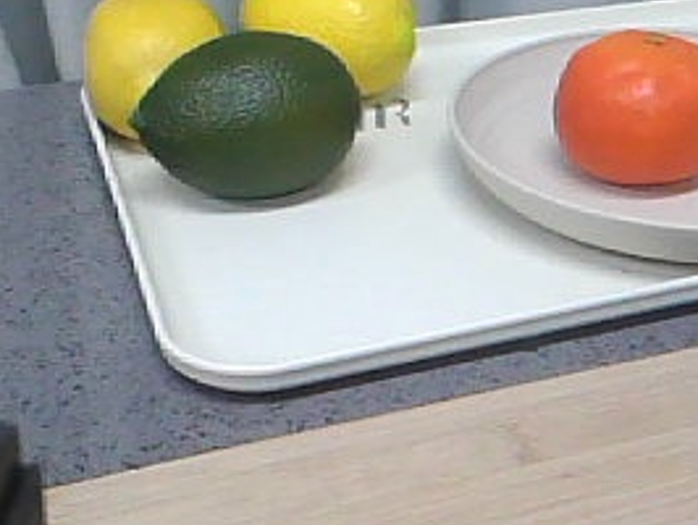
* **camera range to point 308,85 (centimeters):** 48.3
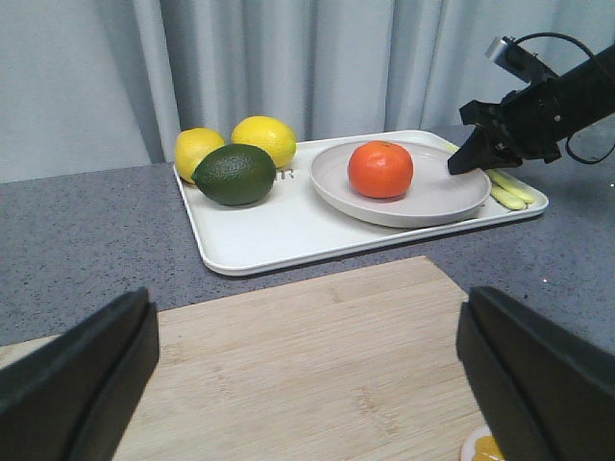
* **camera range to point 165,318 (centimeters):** 33.2
